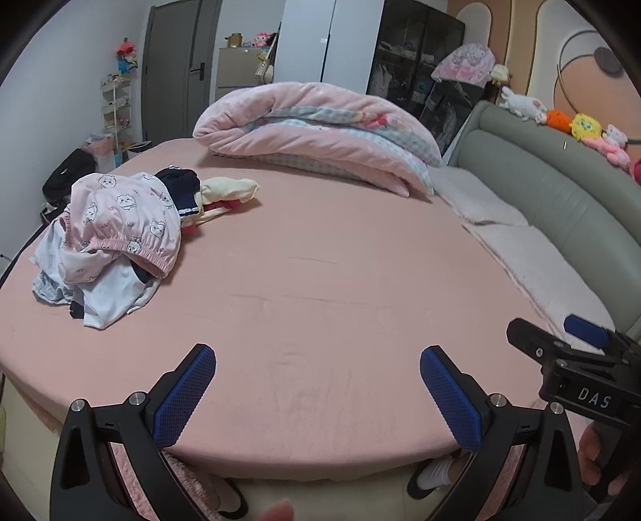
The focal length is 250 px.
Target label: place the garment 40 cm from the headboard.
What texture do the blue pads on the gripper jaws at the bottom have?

The blue pads have a fine dotted or grid-like texture.

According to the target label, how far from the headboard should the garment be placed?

The garment should be placed 40 cm from the headboard.

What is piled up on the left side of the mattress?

It is a pile of clothes.

The spot at [137, 308] closer than the folded pink quilt at pixel [316, 128]? Return a boolean.

true

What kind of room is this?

A bedroom

